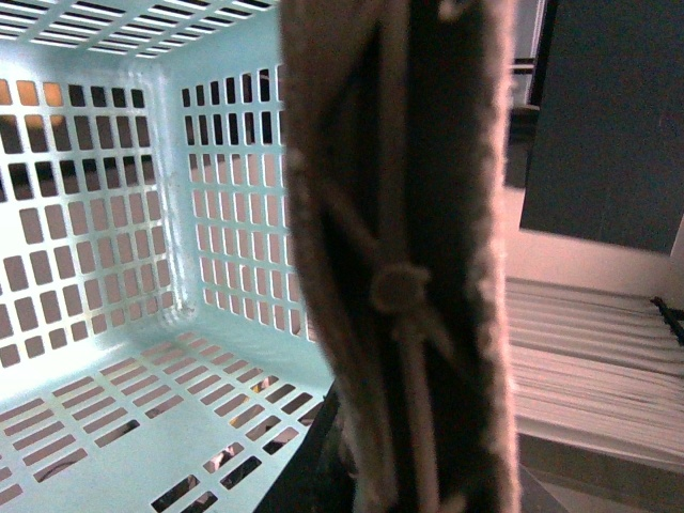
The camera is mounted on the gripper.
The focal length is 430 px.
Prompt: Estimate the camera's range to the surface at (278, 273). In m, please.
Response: 0.315 metres

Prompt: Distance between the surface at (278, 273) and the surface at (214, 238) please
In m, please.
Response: 0.061 metres

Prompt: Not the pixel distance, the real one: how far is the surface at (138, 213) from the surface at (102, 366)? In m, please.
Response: 0.115 metres

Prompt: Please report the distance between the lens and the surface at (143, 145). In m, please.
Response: 0.305 metres

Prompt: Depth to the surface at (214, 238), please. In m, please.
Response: 0.333 metres

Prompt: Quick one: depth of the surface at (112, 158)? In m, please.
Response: 0.292 metres

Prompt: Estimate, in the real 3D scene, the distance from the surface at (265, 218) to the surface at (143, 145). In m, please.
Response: 0.103 metres

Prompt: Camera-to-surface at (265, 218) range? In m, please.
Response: 0.303 metres

